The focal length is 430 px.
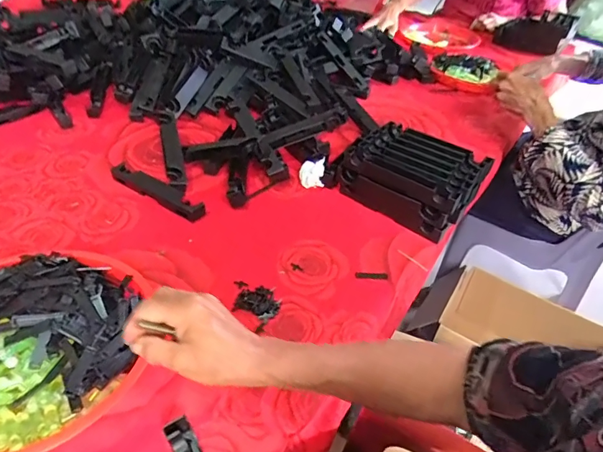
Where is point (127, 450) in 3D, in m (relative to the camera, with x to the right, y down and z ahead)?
(-0.165, 0.213, 0.411)

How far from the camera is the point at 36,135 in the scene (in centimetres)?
89.2

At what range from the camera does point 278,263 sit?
636mm

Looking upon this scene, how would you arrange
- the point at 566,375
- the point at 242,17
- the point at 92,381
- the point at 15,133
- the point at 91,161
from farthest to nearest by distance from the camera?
the point at 242,17, the point at 15,133, the point at 91,161, the point at 92,381, the point at 566,375

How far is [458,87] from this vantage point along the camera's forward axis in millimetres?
1177

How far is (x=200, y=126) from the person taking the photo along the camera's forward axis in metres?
0.97

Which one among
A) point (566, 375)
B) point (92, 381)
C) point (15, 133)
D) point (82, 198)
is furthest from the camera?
point (15, 133)

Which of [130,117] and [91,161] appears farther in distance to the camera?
[130,117]

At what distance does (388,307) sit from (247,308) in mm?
195

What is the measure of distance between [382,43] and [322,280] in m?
0.84

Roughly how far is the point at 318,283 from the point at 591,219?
49.9 centimetres

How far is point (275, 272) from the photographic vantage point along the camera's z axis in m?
0.62

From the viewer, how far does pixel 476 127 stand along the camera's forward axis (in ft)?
3.35

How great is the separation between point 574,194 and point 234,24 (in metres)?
0.89

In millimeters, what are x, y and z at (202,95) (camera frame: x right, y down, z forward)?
(-226, -297, 992)

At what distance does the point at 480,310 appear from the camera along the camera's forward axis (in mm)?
1150

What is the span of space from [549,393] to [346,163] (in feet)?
1.64

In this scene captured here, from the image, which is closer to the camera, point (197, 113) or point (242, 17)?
point (197, 113)

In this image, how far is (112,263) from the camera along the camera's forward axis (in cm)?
50.8

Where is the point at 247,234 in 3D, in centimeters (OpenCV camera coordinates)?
(-8.6, 1.3, 68.7)

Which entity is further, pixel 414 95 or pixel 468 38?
pixel 468 38

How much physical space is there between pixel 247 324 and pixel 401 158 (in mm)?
383

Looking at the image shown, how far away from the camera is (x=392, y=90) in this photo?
1142 millimetres
